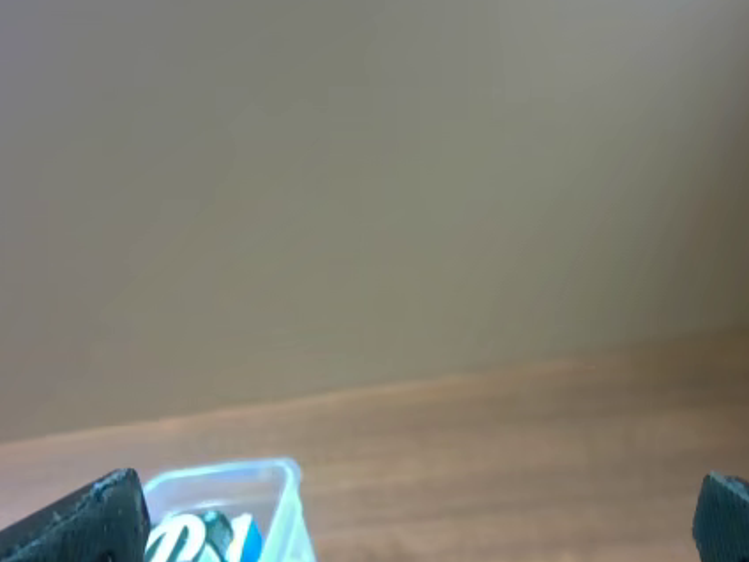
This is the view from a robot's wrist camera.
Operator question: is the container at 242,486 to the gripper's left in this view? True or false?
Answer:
True.
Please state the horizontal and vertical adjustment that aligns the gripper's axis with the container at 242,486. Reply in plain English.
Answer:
It's 157mm to the left and 264mm down.
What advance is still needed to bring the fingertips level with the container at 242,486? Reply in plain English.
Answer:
Roughly 279mm.
